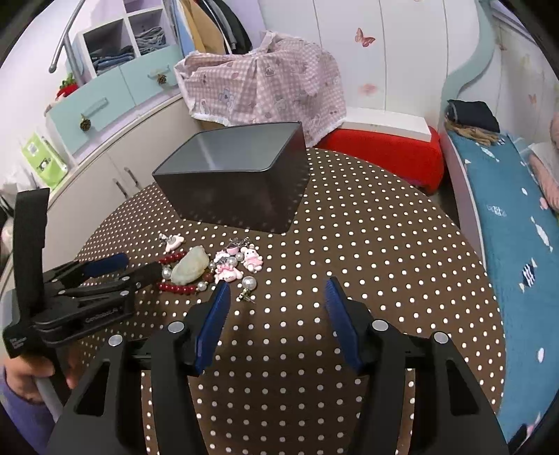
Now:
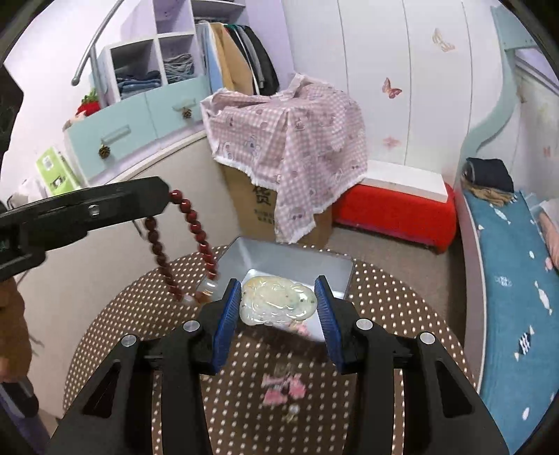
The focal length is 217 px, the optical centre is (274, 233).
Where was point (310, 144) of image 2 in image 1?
[282, 88]
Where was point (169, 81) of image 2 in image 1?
[142, 53]
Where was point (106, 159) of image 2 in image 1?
[88, 131]
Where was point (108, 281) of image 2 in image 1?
hidden
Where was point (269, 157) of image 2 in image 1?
[243, 104]
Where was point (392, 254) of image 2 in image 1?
hidden
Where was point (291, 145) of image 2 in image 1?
[263, 89]
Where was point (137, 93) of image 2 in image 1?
[112, 67]
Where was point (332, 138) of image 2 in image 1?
[305, 84]
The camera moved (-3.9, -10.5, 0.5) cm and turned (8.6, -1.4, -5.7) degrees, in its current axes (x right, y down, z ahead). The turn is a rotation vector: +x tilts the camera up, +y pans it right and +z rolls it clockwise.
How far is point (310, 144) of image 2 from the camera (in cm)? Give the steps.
Match in image 1: (282, 88)
Lens distortion: too large to triangulate
Depth by eye: about 78.6 cm
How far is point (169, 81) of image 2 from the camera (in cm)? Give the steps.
Match in image 1: (142, 53)
Lens distortion: too large to triangulate
Depth by eye: about 76.4 cm
